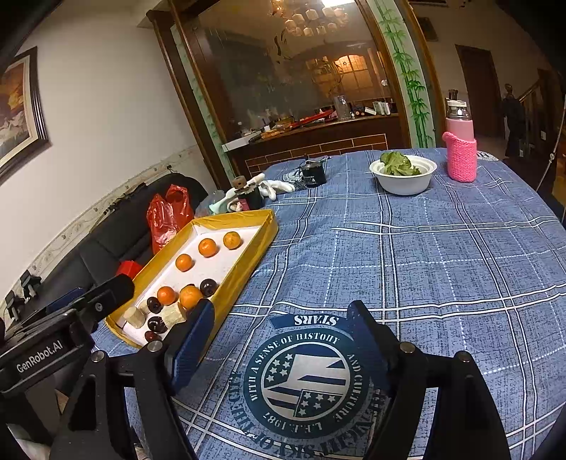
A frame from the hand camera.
- So how far away from us is point (284, 89) in this picture?
- 1.207 meters
- How far is point (216, 223) from me, looking through this camera?
- 0.475 meters
- Which is farther out, point (264, 187) or point (149, 144)?
- point (149, 144)
- Estimate how far from the lens point (244, 98) is.
- 1.352 meters
- How far does point (434, 122) lie from the point of view of this shot?
- 0.929 meters
